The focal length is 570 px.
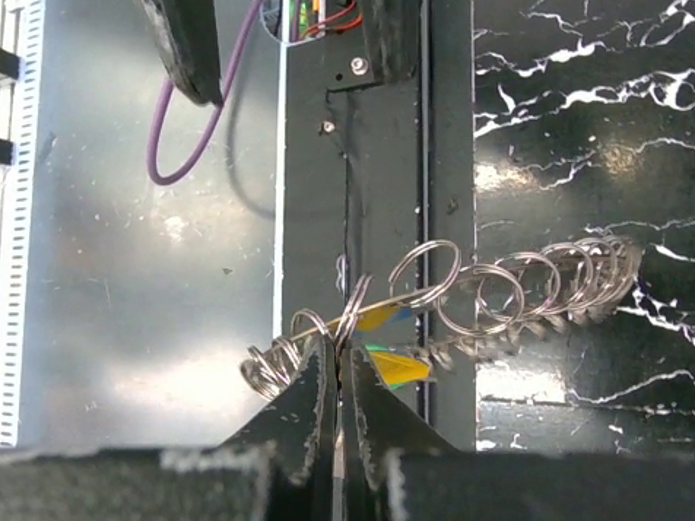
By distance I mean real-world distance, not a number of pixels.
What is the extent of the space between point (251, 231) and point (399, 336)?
0.543ft

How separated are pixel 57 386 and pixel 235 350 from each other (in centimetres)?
23.7

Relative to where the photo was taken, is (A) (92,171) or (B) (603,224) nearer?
(B) (603,224)

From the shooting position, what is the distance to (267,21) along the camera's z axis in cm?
52.4

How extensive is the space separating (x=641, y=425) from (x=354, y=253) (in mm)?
234

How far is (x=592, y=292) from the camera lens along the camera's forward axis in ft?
1.23

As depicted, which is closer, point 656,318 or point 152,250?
point 656,318

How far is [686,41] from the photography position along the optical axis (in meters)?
0.37

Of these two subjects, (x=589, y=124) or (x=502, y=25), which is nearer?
(x=589, y=124)

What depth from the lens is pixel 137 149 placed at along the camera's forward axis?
582 millimetres

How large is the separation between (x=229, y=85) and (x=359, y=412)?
49.4 centimetres

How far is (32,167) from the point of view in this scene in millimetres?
655

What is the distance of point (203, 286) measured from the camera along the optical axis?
20.66 inches

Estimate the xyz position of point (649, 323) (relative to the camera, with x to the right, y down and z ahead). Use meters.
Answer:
(0.192, 0.040, 0.362)

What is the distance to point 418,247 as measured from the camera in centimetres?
43.4

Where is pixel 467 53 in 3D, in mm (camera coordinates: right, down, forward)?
(92, -159, 440)

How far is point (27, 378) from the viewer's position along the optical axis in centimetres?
62.3
